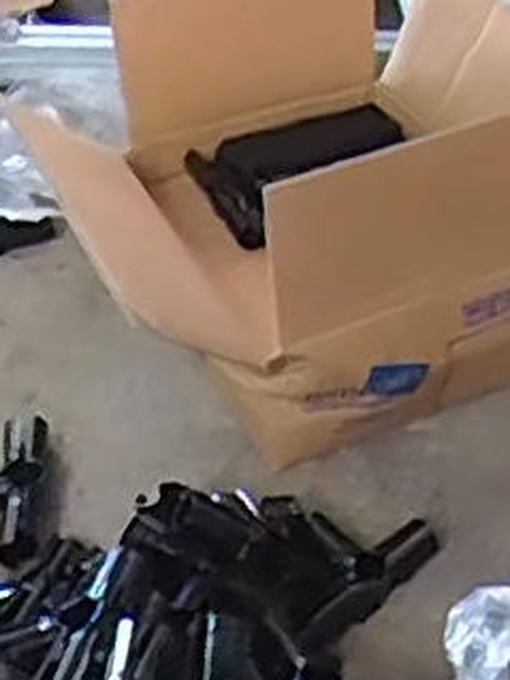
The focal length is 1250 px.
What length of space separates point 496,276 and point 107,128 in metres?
0.489

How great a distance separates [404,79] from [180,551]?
1.787 ft

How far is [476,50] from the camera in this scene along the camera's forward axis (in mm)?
1113

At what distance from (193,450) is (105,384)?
0.122 meters

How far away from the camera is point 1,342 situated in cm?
113.3

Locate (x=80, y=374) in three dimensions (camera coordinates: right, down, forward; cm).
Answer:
(-15.8, 3.1, 113.3)

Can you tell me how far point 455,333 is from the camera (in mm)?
1015

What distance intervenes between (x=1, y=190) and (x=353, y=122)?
0.360m

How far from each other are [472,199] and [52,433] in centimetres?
39.7

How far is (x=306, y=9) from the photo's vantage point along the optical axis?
1.224 metres

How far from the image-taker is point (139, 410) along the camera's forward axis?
1.106 m

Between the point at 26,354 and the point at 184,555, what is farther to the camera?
the point at 26,354

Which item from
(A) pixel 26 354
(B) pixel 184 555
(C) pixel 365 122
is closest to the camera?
(B) pixel 184 555

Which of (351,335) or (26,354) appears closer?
(351,335)

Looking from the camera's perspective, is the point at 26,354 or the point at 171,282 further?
the point at 26,354

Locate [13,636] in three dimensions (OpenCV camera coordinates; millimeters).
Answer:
(-151, 186, 790)

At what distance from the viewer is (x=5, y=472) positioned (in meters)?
0.997

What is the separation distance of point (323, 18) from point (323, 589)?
58.7 centimetres

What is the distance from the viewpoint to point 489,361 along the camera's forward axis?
1.063 m

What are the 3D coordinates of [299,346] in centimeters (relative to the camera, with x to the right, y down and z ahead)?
(3.5, 0.5, 96.3)

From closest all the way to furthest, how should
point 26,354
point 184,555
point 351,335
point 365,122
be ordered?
point 184,555 < point 351,335 < point 26,354 < point 365,122

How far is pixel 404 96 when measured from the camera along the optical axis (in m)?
1.212

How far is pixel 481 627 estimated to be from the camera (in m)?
0.775
